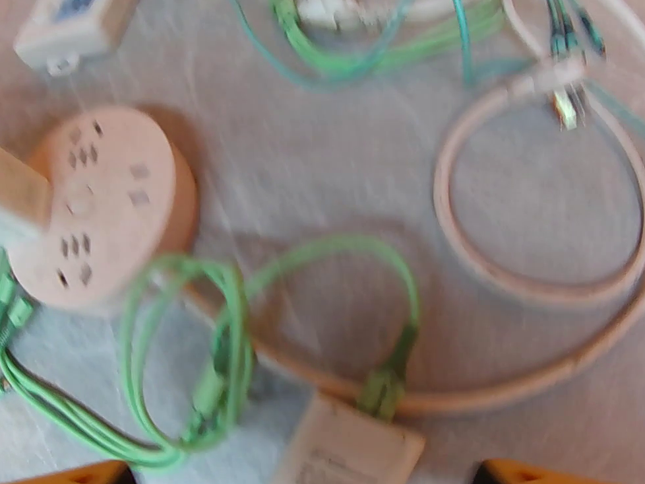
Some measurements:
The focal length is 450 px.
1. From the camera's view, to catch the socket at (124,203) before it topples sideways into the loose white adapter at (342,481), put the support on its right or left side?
right
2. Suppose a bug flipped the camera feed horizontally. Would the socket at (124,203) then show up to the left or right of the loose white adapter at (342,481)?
right
